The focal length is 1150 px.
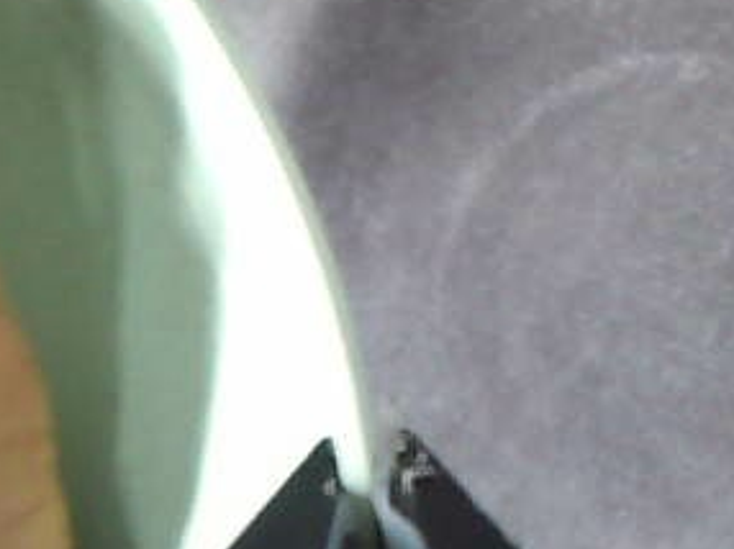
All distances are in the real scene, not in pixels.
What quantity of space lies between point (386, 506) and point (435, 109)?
209 millimetres

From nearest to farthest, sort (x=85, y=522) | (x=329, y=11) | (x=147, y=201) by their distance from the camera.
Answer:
(x=147, y=201) < (x=85, y=522) < (x=329, y=11)

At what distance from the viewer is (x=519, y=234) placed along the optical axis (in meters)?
0.296

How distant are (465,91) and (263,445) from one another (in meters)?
0.179

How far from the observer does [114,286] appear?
0.519 feet

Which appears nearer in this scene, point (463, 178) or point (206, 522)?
point (206, 522)

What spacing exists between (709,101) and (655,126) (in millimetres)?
14

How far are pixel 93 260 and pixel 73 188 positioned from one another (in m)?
0.010

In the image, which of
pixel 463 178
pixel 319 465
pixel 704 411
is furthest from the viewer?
pixel 463 178

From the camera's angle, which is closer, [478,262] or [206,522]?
[206,522]

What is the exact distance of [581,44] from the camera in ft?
0.972

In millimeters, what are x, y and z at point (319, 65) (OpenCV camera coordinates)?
(-14, -60, 330)

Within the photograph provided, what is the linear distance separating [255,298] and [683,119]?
0.176 meters

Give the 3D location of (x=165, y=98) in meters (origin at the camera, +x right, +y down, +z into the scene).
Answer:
(-0.025, -0.022, 0.143)

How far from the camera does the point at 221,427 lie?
0.496 feet

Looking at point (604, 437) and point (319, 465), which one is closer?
point (319, 465)

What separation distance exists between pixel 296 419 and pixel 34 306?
48mm

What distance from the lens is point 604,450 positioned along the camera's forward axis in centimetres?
28.7

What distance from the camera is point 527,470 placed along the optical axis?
0.961 feet

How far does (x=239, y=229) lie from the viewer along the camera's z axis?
0.142 metres

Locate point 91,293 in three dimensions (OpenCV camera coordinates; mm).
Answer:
(-38, 3, 161)

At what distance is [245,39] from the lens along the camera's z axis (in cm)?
34.2

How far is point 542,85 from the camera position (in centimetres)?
29.8
